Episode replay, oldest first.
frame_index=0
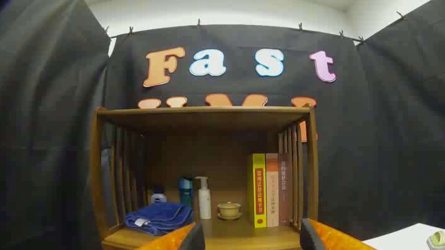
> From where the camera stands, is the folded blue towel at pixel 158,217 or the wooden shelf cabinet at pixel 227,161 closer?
folded blue towel
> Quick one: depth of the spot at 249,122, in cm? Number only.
62.1
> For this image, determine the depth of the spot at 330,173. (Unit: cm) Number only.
113.6
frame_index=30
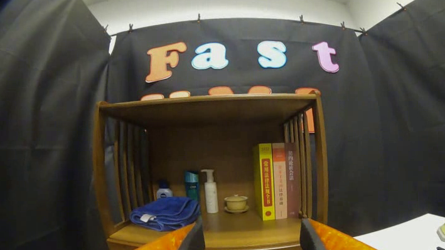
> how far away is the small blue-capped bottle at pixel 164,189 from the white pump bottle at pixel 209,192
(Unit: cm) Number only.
19.1
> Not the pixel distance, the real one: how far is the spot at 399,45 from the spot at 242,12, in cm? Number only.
140.3
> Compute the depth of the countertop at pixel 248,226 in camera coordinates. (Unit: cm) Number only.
55.5
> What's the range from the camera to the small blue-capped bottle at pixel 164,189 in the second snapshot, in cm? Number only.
76.6
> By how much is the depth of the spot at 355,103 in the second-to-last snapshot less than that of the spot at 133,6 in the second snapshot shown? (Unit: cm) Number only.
43.8
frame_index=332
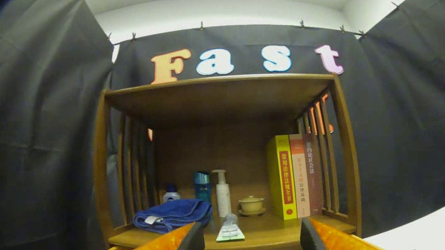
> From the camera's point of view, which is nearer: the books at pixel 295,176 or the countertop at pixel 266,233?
countertop
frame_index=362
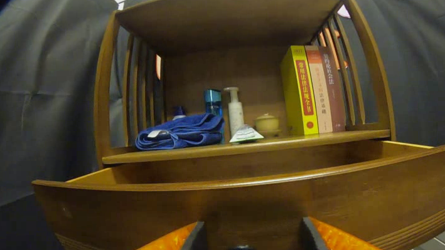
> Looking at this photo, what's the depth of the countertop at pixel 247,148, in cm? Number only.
32.4
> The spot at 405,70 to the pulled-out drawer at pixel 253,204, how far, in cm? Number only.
143.6
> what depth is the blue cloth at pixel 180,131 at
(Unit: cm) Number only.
45.9
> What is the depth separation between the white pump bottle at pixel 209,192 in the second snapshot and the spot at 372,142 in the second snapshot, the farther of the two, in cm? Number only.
34.0
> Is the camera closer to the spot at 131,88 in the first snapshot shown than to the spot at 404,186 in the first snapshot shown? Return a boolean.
False
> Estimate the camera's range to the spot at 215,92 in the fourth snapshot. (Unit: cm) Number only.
66.9
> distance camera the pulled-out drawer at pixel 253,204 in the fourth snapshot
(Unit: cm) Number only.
13.7
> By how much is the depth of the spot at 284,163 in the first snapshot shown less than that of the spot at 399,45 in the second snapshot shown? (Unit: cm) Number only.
30.8
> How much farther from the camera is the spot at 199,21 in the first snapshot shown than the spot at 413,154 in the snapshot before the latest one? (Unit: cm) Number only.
76.0
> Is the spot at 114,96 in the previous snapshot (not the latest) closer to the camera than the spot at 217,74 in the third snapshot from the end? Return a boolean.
True
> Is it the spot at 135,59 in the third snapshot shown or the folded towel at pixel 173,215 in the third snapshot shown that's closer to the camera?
folded towel at pixel 173,215 in the third snapshot shown
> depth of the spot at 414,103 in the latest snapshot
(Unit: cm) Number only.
82.1
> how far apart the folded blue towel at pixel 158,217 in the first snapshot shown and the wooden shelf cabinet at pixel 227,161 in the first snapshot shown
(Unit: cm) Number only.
39.4
